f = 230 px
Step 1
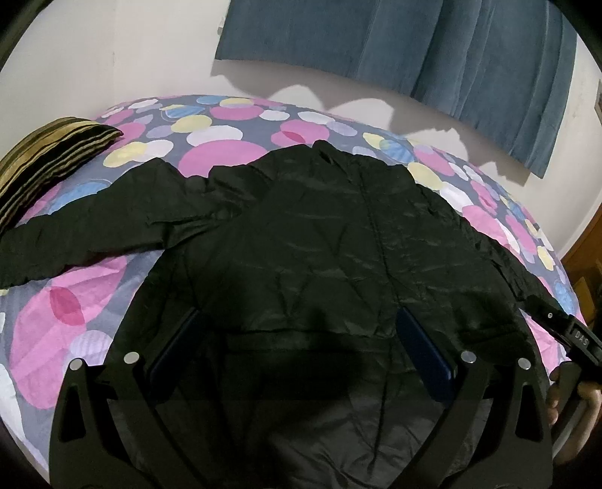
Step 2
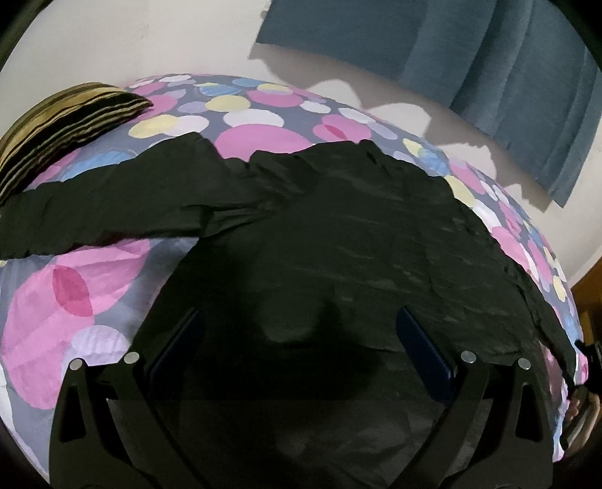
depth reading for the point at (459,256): 283 mm
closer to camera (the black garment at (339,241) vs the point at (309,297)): the point at (309,297)
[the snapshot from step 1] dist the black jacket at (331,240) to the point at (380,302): 89 mm
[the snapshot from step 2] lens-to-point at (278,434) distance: 92 mm
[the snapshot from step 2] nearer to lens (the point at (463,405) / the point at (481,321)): the point at (463,405)
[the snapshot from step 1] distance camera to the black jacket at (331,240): 261 mm
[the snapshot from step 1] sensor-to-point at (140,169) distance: 245 mm
